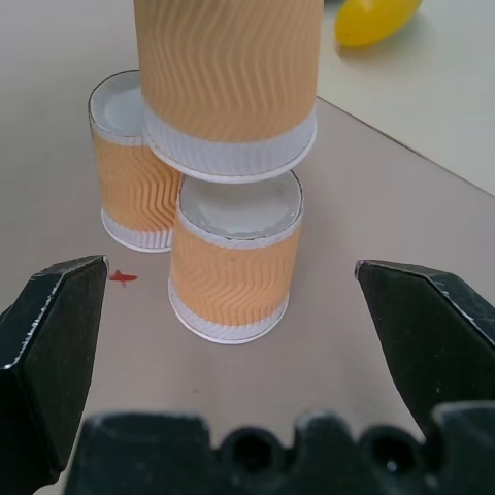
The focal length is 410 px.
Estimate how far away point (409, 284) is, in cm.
7.9
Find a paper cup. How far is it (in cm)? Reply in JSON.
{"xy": [138, 185], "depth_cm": 21.4}
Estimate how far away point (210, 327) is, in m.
0.217
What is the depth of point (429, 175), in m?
0.315
